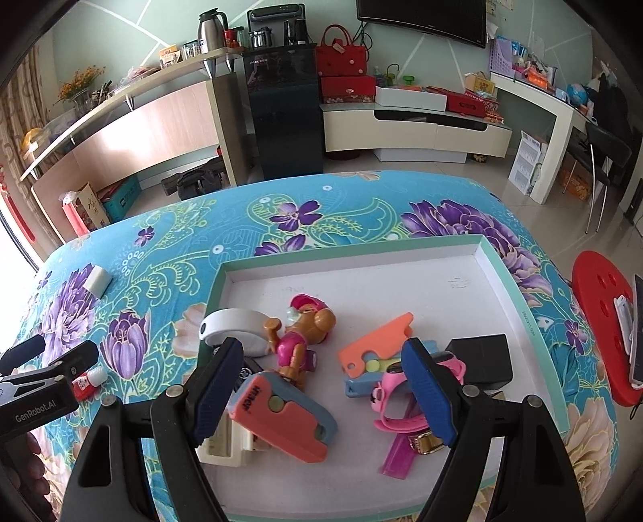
> Which is more close to camera, the spot at pixel [131, 357] or the spot at pixel [269, 421]? Use a full sentence.
Between the spot at pixel [131, 357] and the spot at pixel [269, 421], the one that comes first in depth is the spot at pixel [269, 421].
> Find the real distance, not the image one, between the spot at pixel [136, 196] and the spot at pixel [318, 133]. Roughly is fine. Use a full sentence.
Between the spot at pixel [136, 196] and the spot at pixel [318, 133], the distance is 133 centimeters.
> What's the camera depth reading for the spot at pixel [473, 157]? Roughly is fine. Use a full sentence.
Judging by eye, the spot at pixel [473, 157] is 135 centimeters from the camera.
> From the camera, how far is the spot at pixel [318, 133]? Roughly is fine. Use a full sentence.
Seen from the camera, the spot at pixel [318, 133] lies at a depth of 107 centimeters.
> Give me the direct distance from the spot at pixel [131, 357] to the spot at pixel [344, 405]. Roughly is fine. Reply in plain English.
Straight-line distance, the spot at pixel [131, 357] to the spot at pixel [344, 405]: 23 centimeters.
> need distance the spot at pixel [269, 421] to the spot at pixel [132, 327]
Roughly is fine. Reply in plain English.
Straight-line distance, the spot at pixel [269, 421] to the spot at pixel [132, 327]: 22 centimeters.
